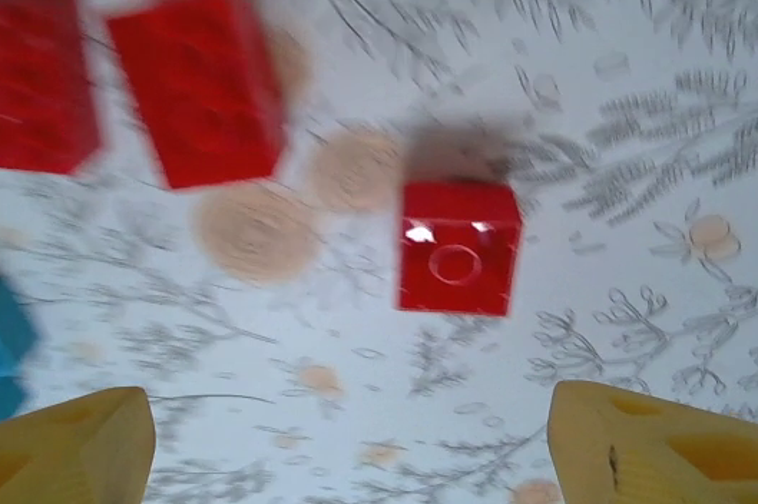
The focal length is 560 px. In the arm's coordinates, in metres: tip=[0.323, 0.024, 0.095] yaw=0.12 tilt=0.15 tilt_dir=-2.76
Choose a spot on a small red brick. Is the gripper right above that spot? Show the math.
Small red brick: at (457, 245)
Spot straight below the gripper: (386, 187)
Offset right in the image ≈ 0.021 m
Offset up in the image ≈ -0.004 m
Image right, in the arm's axes = (cos(yaw), sin(yaw)) = (cos(0.12), sin(0.12)) = (0.993, 0.120)
Image up, in the arm's axes = (-sin(yaw), cos(yaw)) = (-0.120, 0.993)
Move = offset right × image right + offset up × image up = 0.021 × (0.993, 0.120) + (-0.004) × (-0.120, 0.993) = (0.021, -0.001) m
New position = tip + move = (0.323, 0.024) + (0.021, -0.001) = (0.344, 0.023) m
Length of the move = √(0.021² + (-0.001)²) = 0.021 m
Lined up (within 0.02 m)? 0.021 ≥ 0.02, so no
